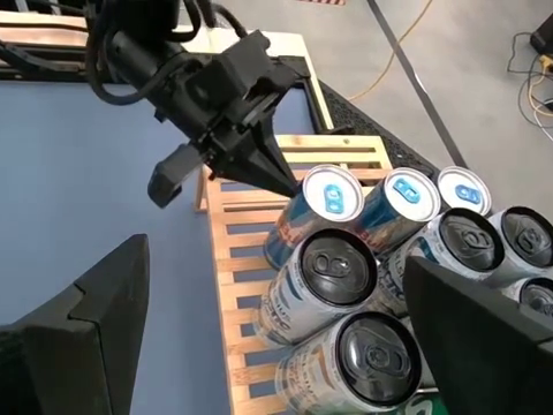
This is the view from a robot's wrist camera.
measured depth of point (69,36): 69.4 centimetres.
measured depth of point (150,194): 29.5 centimetres.
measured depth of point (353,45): 240.5 centimetres.
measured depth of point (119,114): 65.6 centimetres.
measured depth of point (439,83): 243.5 centimetres.
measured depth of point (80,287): 7.1 centimetres.
